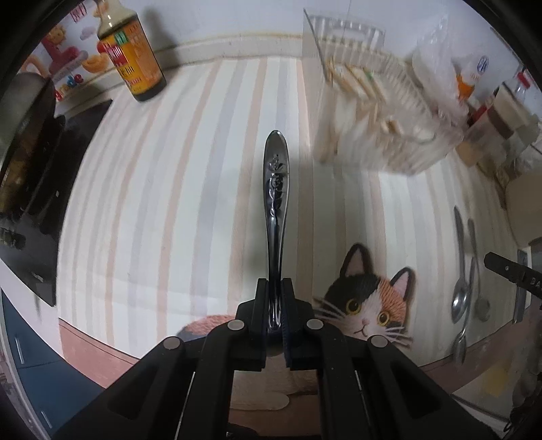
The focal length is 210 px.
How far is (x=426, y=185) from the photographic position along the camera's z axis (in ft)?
0.714

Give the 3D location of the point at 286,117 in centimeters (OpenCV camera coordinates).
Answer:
(2.0, -14.2, 23.9)

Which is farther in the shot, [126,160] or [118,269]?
[126,160]

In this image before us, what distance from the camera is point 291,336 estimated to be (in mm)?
67

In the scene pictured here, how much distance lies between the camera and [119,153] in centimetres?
23.2

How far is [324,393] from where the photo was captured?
0.042 meters

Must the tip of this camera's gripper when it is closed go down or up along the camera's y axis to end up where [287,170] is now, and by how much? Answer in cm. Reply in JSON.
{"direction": "up", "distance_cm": 7.2}

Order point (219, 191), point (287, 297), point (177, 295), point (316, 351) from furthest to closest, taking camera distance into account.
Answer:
point (219, 191)
point (177, 295)
point (287, 297)
point (316, 351)

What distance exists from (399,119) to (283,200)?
0.117m

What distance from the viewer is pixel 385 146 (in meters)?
0.167

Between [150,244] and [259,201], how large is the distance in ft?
0.428

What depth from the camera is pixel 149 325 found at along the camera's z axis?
0.592ft

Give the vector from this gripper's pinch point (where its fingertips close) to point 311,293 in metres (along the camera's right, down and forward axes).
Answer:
(0.039, 0.028, 0.060)

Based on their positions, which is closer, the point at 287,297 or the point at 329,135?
the point at 287,297

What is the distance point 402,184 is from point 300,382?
0.255 meters

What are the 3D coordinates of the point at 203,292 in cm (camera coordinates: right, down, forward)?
(-6.7, 6.3, 19.1)

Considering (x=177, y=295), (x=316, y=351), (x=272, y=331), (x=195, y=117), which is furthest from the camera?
(x=195, y=117)

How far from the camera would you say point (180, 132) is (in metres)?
0.237

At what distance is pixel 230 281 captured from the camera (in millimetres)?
193

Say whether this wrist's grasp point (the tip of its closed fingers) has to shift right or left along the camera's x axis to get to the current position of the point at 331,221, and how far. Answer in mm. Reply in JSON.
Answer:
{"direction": "right", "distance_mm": 62}

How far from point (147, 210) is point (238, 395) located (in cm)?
23.0

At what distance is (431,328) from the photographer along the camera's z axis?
17.5cm

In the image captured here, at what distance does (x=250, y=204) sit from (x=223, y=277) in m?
0.078

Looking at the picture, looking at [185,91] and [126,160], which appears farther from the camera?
[185,91]

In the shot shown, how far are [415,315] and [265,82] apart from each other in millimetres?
375

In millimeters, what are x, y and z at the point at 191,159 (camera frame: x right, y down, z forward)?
(-96, -83, 226)

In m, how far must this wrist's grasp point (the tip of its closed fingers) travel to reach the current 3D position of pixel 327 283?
0.085
